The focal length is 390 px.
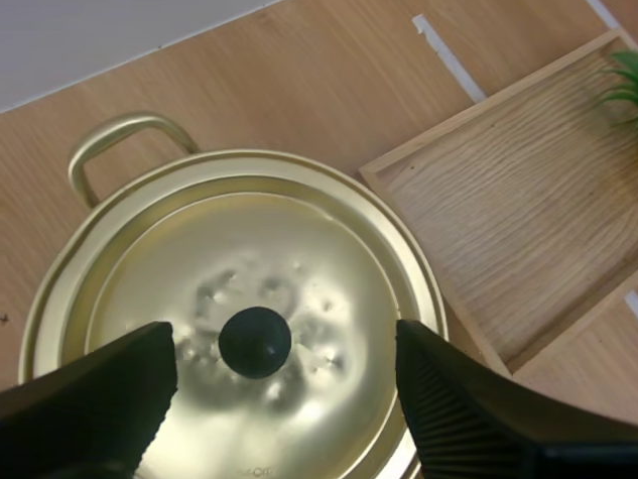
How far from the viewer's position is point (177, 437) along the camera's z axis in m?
0.15

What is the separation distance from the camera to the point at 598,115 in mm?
303

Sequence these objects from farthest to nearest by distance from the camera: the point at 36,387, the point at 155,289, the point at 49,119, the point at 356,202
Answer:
1. the point at 49,119
2. the point at 356,202
3. the point at 155,289
4. the point at 36,387

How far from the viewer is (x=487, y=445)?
0.201 feet

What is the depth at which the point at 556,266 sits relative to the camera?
0.27m

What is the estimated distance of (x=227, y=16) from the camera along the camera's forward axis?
0.920ft

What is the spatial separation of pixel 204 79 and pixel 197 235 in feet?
0.49

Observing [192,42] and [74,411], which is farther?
[192,42]

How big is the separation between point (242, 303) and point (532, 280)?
200mm

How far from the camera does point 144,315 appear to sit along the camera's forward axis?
0.16 m

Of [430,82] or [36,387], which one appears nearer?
[36,387]

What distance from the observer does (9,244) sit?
0.745 ft

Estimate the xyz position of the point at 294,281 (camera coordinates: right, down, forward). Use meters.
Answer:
(-0.010, 0.018, 0.171)

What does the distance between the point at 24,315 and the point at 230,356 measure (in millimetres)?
156

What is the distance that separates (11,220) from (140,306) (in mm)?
132

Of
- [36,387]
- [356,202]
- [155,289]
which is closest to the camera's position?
[36,387]

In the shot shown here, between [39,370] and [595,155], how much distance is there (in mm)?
367

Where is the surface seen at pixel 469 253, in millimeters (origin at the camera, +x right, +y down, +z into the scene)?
(100, 9, 258)

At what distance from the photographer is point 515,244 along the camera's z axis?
0.26m

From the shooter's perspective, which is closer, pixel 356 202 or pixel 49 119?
pixel 356 202

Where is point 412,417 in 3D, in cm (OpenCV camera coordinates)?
(2.4, 4.6, 10.1)

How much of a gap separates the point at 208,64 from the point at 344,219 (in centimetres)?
16.9

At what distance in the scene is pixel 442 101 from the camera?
0.29 meters
